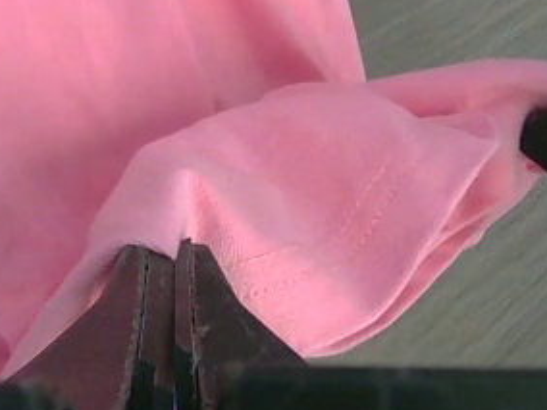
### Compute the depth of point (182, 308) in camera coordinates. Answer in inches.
4.1 inches

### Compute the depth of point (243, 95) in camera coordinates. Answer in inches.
11.1 inches

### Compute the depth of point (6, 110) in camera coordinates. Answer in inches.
9.1 inches

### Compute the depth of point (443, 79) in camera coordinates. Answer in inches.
8.4 inches

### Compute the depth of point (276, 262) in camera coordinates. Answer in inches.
6.4 inches

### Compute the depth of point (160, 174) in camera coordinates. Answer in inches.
6.1 inches

